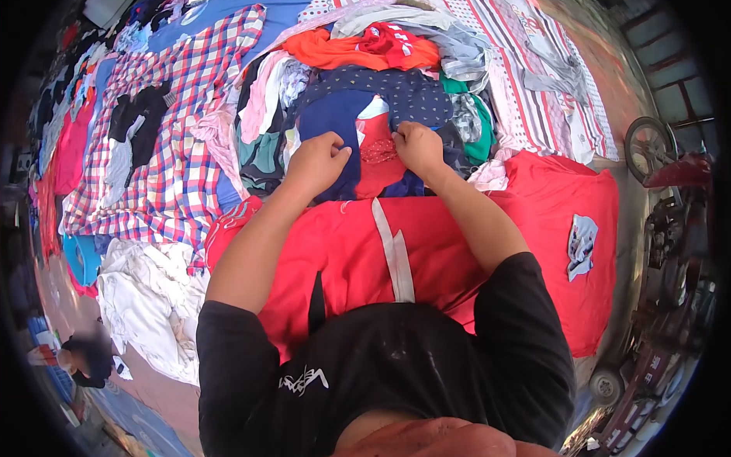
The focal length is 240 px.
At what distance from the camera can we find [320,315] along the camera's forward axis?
0.432 meters

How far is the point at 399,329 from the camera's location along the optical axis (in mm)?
345

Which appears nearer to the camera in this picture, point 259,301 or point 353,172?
point 259,301

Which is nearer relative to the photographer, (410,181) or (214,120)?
(410,181)

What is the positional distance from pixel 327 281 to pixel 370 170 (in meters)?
0.309

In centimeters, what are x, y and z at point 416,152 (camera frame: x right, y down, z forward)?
(9.5, -13.9, 41.9)

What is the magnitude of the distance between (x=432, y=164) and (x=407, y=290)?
252 mm

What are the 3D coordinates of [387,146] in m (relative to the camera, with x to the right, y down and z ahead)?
(0.058, -0.212, 0.587)

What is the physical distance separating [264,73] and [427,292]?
0.866 meters

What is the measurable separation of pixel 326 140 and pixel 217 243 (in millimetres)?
261

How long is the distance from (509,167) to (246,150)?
3.151 feet

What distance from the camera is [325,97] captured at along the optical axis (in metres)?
0.583

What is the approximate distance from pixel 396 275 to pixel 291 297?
225 mm

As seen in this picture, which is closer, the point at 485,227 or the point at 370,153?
the point at 485,227

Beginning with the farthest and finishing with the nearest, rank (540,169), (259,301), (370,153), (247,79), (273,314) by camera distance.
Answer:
(540,169)
(247,79)
(370,153)
(273,314)
(259,301)

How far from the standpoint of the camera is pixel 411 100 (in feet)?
1.860

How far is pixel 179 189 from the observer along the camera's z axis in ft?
2.510

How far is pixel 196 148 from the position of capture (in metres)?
0.773

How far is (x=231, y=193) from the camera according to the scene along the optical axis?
0.805 meters

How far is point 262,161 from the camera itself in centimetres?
72.1

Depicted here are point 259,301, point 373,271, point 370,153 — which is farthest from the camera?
point 370,153

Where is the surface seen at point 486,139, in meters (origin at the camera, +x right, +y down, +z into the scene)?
(0.402, -0.289, 0.678)

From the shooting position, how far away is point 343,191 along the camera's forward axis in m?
0.624
